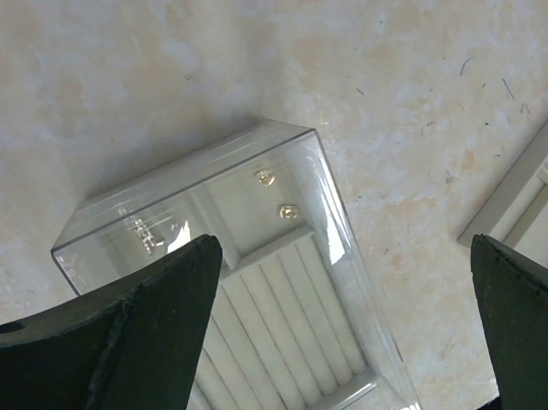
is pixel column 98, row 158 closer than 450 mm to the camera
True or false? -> True.
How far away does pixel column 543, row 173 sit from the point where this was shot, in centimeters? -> Around 40.0 cm.
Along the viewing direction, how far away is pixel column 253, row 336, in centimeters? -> I'd estimate 35.9 cm.
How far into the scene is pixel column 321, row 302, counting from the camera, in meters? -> Pixel column 321, row 302 sits about 0.369 m away.
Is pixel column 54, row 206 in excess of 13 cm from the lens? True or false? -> True.
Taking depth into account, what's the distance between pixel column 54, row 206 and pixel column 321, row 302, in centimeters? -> Roughly 20.7 cm.
